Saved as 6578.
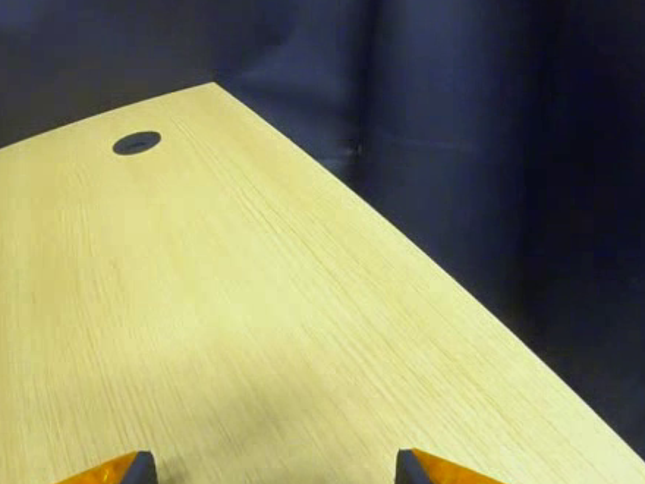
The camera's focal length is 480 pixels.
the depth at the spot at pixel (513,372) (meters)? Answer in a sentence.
In camera coordinates, the spot at pixel (513,372) has a depth of 0.234 meters.

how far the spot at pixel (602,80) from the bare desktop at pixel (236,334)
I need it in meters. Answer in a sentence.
A straight line from the spot at pixel (602,80) to the bare desktop at pixel (236,334) would be 0.424 meters long.

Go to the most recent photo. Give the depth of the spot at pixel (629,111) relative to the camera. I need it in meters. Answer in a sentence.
The depth of the spot at pixel (629,111) is 0.365 meters.

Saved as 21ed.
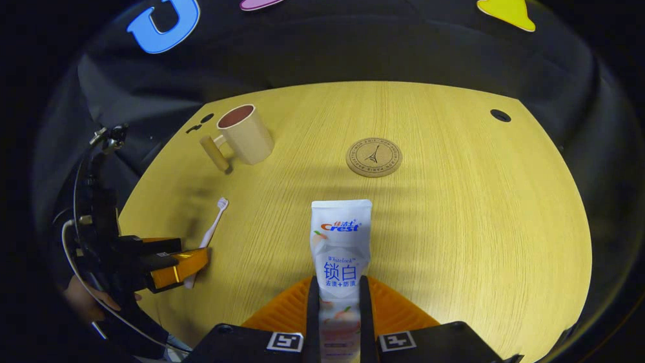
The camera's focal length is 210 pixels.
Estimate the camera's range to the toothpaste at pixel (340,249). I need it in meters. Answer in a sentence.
From the lens, the toothpaste at pixel (340,249) is about 0.124 meters away.

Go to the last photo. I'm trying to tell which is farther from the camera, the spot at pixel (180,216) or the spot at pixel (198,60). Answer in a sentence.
Measured from the camera, the farther of the spot at pixel (180,216) and the spot at pixel (198,60) is the spot at pixel (198,60).

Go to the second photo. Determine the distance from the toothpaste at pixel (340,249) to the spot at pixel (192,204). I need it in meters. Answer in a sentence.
A straight line from the toothpaste at pixel (340,249) to the spot at pixel (192,204) would be 0.351 meters long.

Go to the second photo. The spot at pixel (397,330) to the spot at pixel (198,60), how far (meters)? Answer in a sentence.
From the spot at pixel (397,330) to the spot at pixel (198,60) it is 0.758 meters.

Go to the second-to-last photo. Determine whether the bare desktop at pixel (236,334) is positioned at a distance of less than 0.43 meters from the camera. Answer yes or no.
Yes

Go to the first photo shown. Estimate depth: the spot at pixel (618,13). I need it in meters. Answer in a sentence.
The spot at pixel (618,13) sits 0.329 meters from the camera.

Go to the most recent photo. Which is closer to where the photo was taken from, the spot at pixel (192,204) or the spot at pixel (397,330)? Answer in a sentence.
Between the spot at pixel (192,204) and the spot at pixel (397,330), the lens is nearest to the spot at pixel (397,330).

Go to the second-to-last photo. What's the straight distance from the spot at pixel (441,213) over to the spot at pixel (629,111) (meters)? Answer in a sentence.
A straight line from the spot at pixel (441,213) to the spot at pixel (629,111) would be 0.279 meters long.

